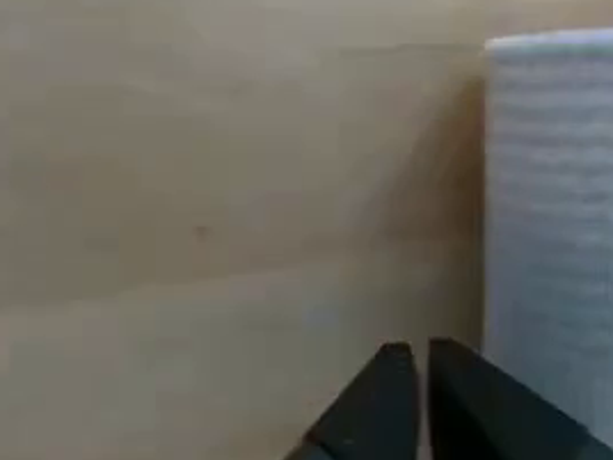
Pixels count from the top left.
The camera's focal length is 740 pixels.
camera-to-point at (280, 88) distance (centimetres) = 10
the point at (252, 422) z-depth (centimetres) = 12
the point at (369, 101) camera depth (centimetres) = 11
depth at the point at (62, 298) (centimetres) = 10
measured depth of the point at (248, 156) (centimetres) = 10
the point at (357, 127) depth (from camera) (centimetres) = 11
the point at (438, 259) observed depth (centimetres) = 12
